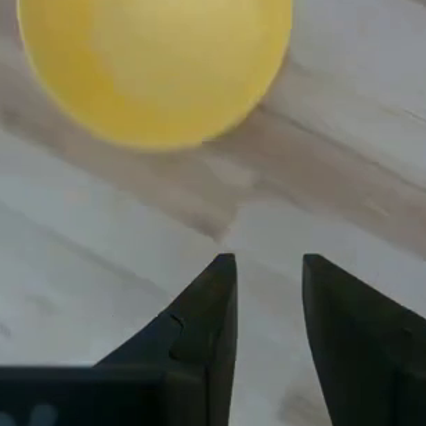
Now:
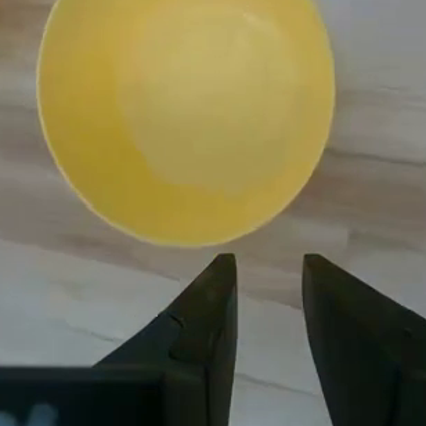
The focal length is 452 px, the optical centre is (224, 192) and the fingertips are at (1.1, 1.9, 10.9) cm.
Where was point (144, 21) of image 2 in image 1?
out of view
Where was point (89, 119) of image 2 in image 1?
[64, 9]
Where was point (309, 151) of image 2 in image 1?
[247, 94]
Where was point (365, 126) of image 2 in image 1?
[292, 92]
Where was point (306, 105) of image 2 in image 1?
[254, 58]
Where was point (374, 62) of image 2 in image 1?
[316, 43]
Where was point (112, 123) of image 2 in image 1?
[83, 20]
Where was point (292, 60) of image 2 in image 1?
[255, 16]
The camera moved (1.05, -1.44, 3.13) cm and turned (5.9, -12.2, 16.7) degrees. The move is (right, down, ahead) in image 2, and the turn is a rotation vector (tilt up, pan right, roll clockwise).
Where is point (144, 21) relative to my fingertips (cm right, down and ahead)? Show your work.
Same point in image 1: out of view, so can't triangulate
Depth ~ 20.1 cm
Right of the camera = (x - centre x) * depth / focal length = (144 - 224) * 20.1 / 452 = -3.6 cm
Down from the camera = (y - centre y) * depth / focal length = (21 - 192) * 20.1 / 452 = -7.6 cm
Offset = (right, down, depth) - fingertips = (-3.6, -7.6, 20.1) - (1.1, 1.9, 10.9) = (-4.7, -9.5, 9.2) cm
Between the fingers? no
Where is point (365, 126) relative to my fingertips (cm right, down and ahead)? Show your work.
Same point in image 1: (292, 92)
Lens distortion: small
With the camera's turn undone = (292, 92) rotated by (-5.9, 12.2, -16.7) degrees = (365, 106)
Parallax in y = 106 - 126 = -20 px
Pixels from centre = 106 - 192 = -86 px
Depth = (focal length * move down - pixels from centre * move ahead) / parallax = (452 * (-1.44) - (-86) * 3.13) / (-20) = (-650.88 - (-269.18)) / (-20) = -381.7 / (-20) = 19.1 cm
Right of the camera = (x - centre x) * depth / focal length = (365 - 224) * 19.1 / 452 = 6.0 cm
Down from the camera = (y - centre y) * depth / focal length = (126 - 192) * 19.1 / 452 = -2.8 cm
Offset = (right, down, depth) - fingertips = (6.0, -2.8, 19.1) - (1.1, 1.9, 10.9) = (4.9, -4.7, 8.2) cm
Between the fingers? no
